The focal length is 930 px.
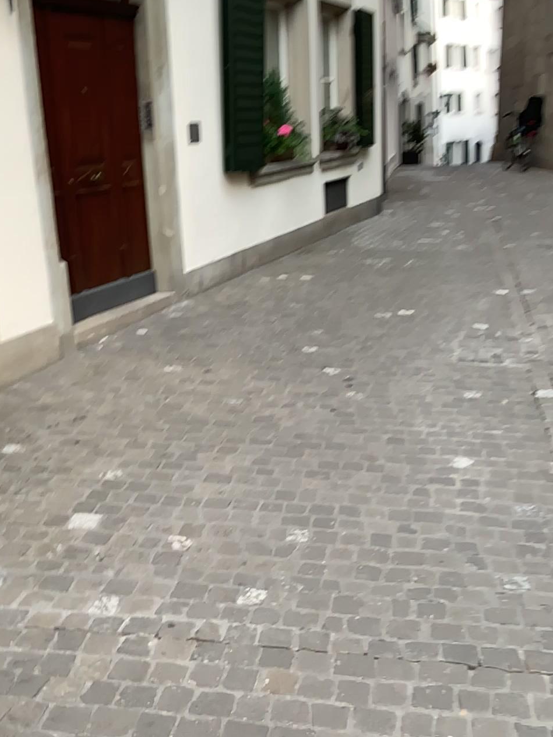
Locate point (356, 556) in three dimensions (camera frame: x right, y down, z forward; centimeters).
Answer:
(26, 63, 310)

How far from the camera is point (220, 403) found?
180 inches

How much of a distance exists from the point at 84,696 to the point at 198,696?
295mm

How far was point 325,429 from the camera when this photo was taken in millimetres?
4241

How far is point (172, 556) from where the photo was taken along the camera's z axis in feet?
10.2

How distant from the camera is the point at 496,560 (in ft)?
10.0

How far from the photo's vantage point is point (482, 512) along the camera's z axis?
341cm

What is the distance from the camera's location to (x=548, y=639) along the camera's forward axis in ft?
8.62

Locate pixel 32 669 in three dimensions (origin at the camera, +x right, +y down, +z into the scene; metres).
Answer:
(-0.66, 0.82, 2.49)

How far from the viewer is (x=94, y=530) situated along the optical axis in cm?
331

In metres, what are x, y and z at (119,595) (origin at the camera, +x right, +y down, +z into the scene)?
(-0.49, 0.71, 2.87)

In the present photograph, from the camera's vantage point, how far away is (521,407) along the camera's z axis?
14.9 feet

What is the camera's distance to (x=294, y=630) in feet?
8.79
